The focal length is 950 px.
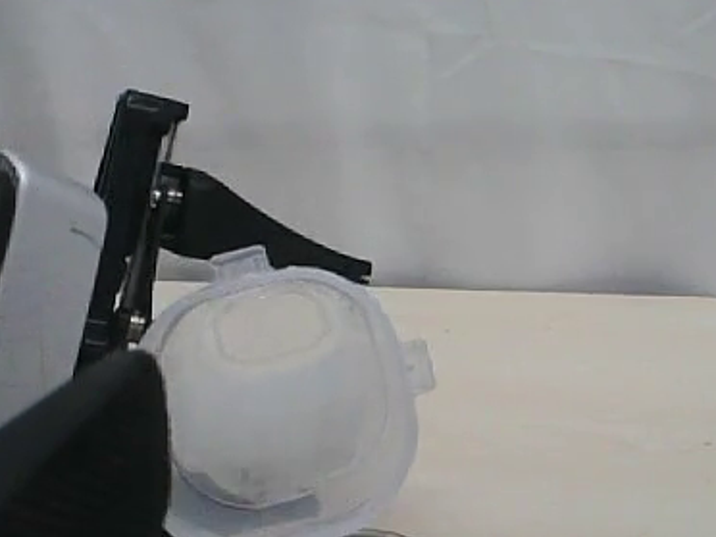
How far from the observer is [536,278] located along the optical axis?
2.170ft

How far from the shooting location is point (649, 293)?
64.5 cm

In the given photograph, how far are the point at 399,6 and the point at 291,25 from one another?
2.94 inches

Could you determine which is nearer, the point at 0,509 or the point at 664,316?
the point at 0,509

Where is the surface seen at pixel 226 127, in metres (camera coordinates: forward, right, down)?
(0.669, -0.092, -0.099)

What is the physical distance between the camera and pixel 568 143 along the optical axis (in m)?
0.612

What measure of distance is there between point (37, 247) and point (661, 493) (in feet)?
1.078

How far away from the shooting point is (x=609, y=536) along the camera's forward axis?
1.421ft

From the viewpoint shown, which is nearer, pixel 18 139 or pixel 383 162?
pixel 383 162

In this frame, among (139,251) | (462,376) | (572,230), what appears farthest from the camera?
(572,230)

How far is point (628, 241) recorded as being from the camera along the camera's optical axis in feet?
2.073

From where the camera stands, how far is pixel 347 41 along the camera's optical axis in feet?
2.028

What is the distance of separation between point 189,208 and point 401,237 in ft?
1.271

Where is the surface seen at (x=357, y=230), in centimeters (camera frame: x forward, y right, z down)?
(68.0, -0.1, -2.8)

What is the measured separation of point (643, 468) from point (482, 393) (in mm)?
106

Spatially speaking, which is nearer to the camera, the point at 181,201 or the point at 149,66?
the point at 181,201

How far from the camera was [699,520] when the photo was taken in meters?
0.435

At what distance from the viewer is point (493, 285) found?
0.673 meters

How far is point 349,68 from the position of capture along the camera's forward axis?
2.054ft

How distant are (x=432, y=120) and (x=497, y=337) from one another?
151mm

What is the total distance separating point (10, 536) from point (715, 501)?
41.7 centimetres

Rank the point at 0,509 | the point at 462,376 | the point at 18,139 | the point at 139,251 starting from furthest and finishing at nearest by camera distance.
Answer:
the point at 18,139
the point at 462,376
the point at 139,251
the point at 0,509

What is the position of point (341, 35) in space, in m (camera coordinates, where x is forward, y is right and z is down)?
(0.617, -0.011, -0.153)
